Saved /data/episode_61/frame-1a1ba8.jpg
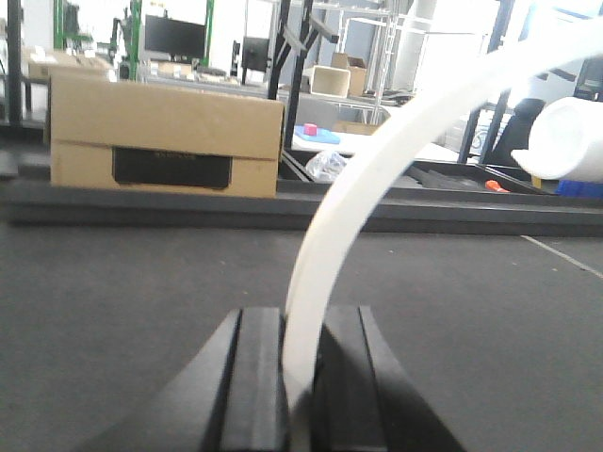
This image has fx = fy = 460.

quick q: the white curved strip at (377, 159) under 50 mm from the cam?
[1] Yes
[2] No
[2] No
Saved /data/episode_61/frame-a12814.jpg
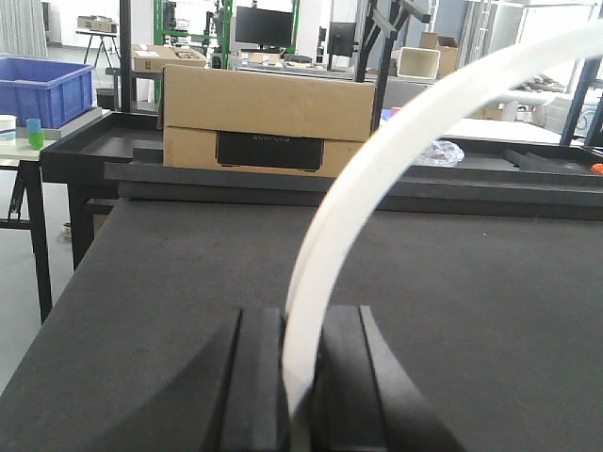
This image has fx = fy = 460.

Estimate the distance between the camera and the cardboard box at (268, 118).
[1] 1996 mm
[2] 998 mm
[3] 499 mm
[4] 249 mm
[2] 998 mm
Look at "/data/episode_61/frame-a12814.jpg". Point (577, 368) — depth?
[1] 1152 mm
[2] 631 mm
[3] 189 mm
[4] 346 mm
[2] 631 mm
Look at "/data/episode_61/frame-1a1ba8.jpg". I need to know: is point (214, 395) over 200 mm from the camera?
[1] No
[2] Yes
[1] No
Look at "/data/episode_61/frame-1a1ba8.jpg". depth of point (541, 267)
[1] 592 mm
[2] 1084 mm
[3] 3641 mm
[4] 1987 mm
[2] 1084 mm
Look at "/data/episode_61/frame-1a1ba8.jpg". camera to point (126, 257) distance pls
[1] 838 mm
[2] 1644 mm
[1] 838 mm
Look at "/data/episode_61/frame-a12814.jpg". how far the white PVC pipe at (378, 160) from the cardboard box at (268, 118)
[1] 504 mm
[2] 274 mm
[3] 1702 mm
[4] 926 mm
[4] 926 mm
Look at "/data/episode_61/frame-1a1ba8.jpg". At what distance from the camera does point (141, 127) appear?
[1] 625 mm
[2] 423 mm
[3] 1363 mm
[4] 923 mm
[4] 923 mm
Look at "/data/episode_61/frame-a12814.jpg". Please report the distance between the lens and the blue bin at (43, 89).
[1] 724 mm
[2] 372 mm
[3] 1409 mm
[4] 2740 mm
[3] 1409 mm
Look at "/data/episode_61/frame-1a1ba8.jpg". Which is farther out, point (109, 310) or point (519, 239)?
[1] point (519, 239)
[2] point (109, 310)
[1] point (519, 239)
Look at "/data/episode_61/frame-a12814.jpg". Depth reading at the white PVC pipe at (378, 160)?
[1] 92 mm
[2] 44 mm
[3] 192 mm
[1] 92 mm
